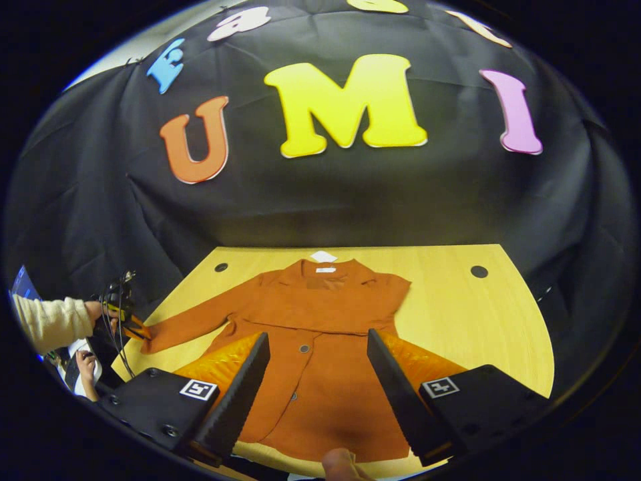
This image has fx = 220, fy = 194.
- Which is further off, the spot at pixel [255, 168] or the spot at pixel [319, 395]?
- The spot at pixel [255, 168]
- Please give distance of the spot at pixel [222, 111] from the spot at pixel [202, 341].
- Roughly 731 mm
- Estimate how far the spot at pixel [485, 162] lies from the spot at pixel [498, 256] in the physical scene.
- Roughly 355 mm
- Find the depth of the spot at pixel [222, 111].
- Roughly 478 mm
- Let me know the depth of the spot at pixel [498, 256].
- Roughly 534 mm
